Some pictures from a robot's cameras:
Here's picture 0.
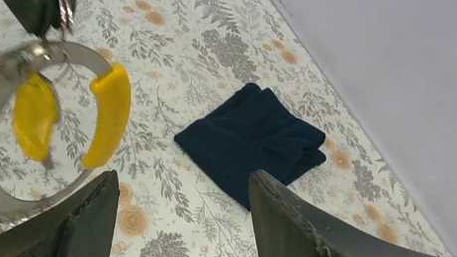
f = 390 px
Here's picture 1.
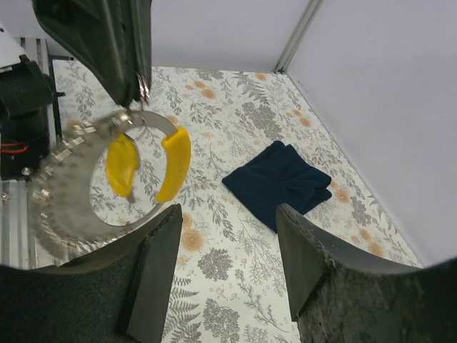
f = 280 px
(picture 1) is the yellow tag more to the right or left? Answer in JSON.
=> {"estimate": "left"}
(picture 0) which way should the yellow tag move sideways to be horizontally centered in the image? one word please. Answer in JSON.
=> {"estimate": "right"}
